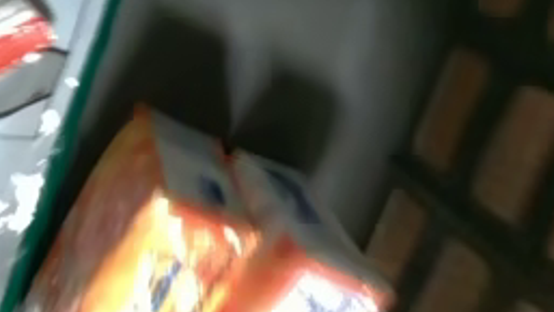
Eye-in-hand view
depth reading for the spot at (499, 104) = 16.1 centimetres
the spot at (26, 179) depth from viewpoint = 16.7 centimetres
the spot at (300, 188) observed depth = 18.0 centimetres
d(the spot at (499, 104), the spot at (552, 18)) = 2.0 centimetres
